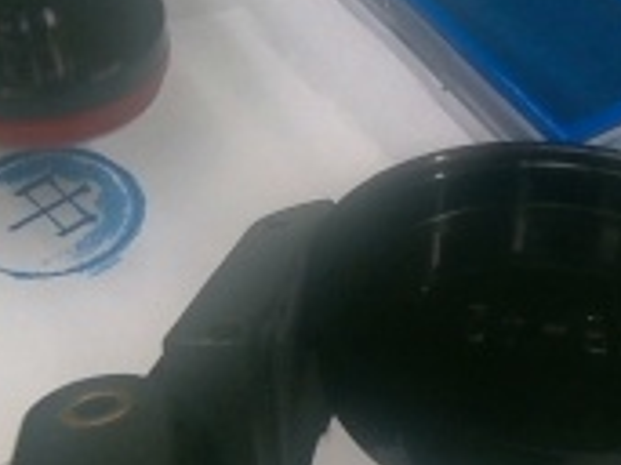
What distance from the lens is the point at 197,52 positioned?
9.79 inches

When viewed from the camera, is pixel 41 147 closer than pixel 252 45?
Yes

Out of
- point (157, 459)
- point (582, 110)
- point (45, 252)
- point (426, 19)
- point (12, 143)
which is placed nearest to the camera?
point (157, 459)

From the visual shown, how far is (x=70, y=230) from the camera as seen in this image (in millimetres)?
204

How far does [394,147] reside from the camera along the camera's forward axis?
22.9cm

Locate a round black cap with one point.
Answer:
(561, 332)

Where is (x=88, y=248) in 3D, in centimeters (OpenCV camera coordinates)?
(-5.0, 0.4, 20.1)

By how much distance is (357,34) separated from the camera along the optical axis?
0.260 m

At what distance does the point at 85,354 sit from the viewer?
0.602ft

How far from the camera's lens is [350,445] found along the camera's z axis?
0.560 feet

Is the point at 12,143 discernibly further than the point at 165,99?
No

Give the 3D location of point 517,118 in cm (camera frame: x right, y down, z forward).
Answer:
(6.0, -3.3, 22.3)

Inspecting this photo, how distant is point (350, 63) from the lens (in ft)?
0.823

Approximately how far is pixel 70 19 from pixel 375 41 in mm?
115

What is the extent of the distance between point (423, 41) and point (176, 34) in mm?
75

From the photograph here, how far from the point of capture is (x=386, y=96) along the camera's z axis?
24.2 cm

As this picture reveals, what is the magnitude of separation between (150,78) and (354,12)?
0.111 meters
